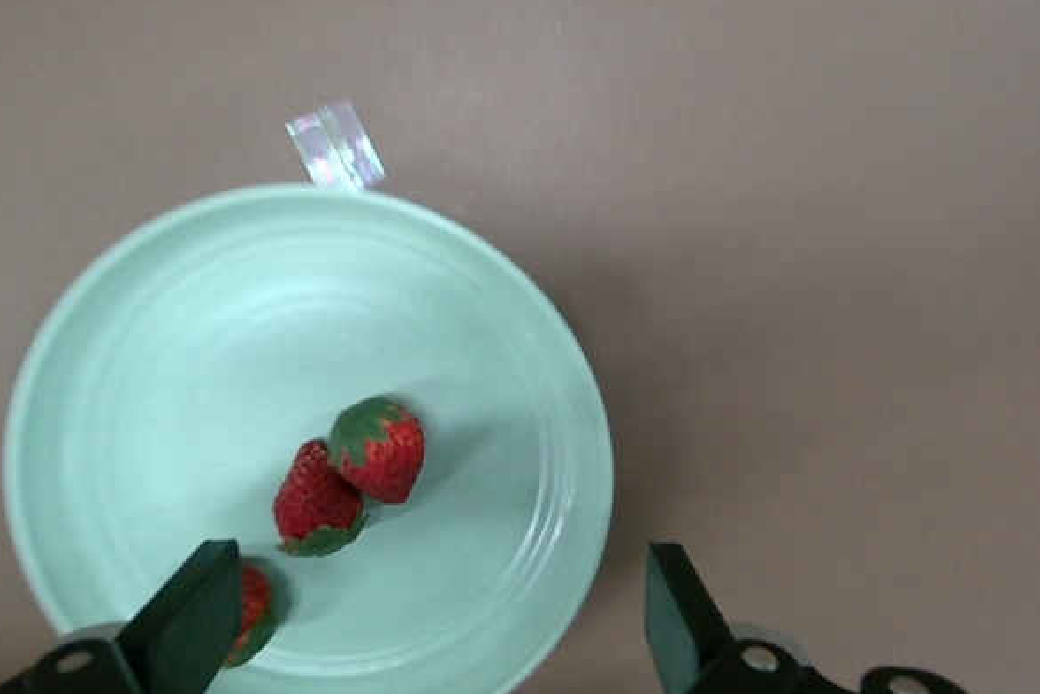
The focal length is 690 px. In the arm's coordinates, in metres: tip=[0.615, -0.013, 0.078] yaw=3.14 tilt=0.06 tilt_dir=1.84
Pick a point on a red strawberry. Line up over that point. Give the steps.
Red strawberry: pixel (374, 436)
Where the gripper would land: (456, 439)
Error right in the picture ≈ -0.027 m
Error up in the picture ≈ 0.008 m
Picture right, in the arm's axes = (cos(yaw), sin(yaw)) = (cos(3.14), sin(3.14)) = (-1.000, 0.002)
Picture up, in the arm's axes = (-sin(yaw), cos(yaw)) = (-0.002, -1.000)
Move = error right * picture right + error up * picture up = -0.027 * (-1.000, 0.002) + 0.008 * (-0.002, -1.000) = (0.027, -0.008) m
Goal = tip + move = (0.615, -0.013) + (0.027, -0.008) = (0.642, -0.021) m
Length of the move = sqrt(0.027^2 + (-0.008)^2) = 0.028 m
Lined up before the move (within 0.02 m)? 0.028 >= 0.02, so no
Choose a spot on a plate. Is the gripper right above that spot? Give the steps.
Plate: pixel (209, 347)
Where the gripper would land: (456, 439)
Error right in the picture ≈ -0.085 m
Error up in the picture ≈ 0.036 m
Picture right, in the arm's axes = (cos(yaw), sin(yaw)) = (cos(3.14), sin(3.14)) = (-1.000, 0.002)
Picture up, in the arm's axes = (-sin(yaw), cos(yaw)) = (-0.002, -1.000)
Move = error right * picture right + error up * picture up = -0.085 * (-1.000, 0.002) + 0.036 * (-0.002, -1.000) = (0.085, -0.036) m
Goal = tip + move = (0.615, -0.013) + (0.085, -0.036) = (0.700, -0.049) m
Length of the move = sqrt(0.085^2 + (-0.036)^2) = 0.092 m
Lined up (within 0.02 m)? 0.092 >= 0.02, so no
